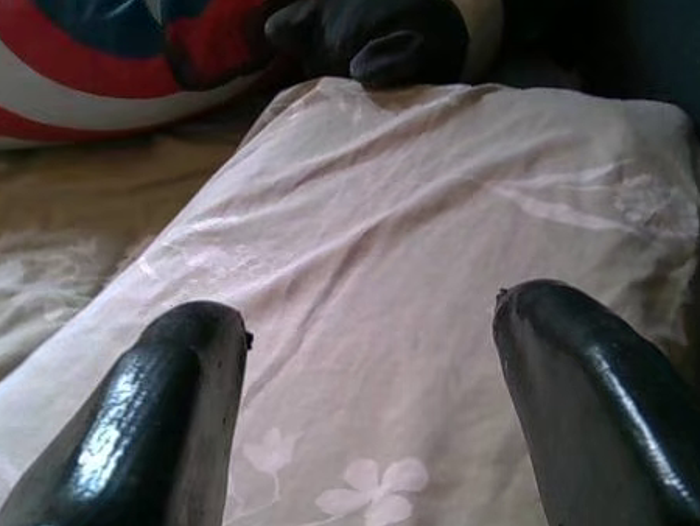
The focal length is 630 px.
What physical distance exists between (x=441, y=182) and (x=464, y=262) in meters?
0.09

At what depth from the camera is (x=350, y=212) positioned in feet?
1.39

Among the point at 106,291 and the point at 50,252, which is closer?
the point at 106,291

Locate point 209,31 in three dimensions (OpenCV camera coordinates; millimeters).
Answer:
(-132, -218, 611)

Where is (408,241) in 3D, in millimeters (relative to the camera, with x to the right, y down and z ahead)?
(36, -13, 389)

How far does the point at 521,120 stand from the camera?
47.7cm

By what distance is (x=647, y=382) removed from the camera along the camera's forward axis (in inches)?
2.58

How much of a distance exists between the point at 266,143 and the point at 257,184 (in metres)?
0.06

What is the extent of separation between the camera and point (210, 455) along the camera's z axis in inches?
3.08

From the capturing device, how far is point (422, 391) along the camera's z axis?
0.976ft

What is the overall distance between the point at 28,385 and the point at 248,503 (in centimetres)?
15.2

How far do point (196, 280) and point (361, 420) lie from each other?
0.15 metres

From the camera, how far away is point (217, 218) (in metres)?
0.44

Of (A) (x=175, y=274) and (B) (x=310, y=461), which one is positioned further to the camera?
(A) (x=175, y=274)

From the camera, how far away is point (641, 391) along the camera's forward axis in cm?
6.5

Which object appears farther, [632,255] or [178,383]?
[632,255]

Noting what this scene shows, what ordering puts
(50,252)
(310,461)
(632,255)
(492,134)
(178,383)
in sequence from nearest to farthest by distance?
(178,383) → (310,461) → (632,255) → (492,134) → (50,252)

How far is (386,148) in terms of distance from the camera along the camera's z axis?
479mm

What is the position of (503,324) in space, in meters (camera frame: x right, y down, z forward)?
(0.025, 0.010, 0.103)

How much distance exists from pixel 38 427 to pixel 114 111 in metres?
0.41

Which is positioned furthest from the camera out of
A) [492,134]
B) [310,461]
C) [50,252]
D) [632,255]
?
[50,252]

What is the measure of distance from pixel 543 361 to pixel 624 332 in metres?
0.01

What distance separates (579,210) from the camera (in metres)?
0.39
